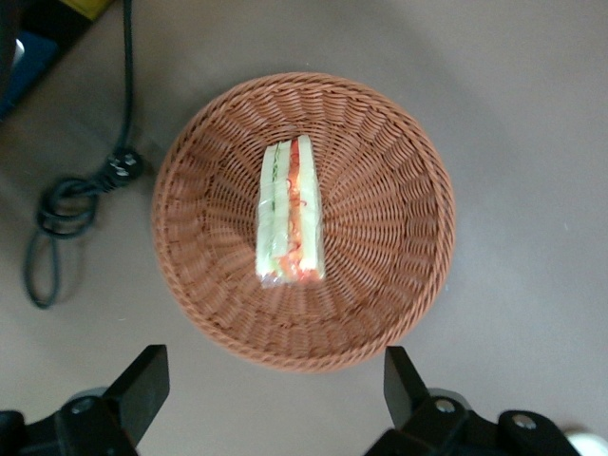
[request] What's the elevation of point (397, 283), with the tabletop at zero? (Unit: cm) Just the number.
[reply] 2.7
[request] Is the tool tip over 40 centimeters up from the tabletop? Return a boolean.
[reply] false
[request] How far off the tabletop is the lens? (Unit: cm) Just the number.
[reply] 40.3
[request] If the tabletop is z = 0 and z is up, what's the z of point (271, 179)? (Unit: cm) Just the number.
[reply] 6.4
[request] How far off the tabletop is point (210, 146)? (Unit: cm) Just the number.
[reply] 3.2
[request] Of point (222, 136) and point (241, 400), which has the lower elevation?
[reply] point (241, 400)
